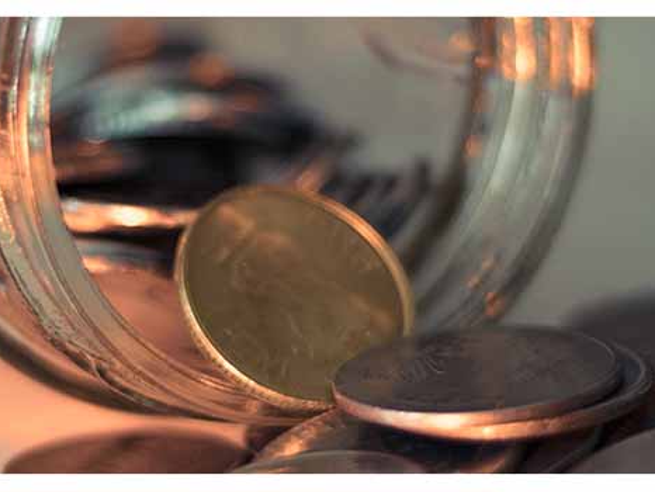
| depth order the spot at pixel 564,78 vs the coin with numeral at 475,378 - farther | the spot at pixel 564,78 |
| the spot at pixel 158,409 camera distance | 0.197 meters |
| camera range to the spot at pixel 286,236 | 0.214 meters |
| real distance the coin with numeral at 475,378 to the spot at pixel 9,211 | 0.044 meters |
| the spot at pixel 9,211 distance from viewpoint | 0.184 meters |
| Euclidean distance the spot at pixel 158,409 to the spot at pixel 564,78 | 0.067 meters |
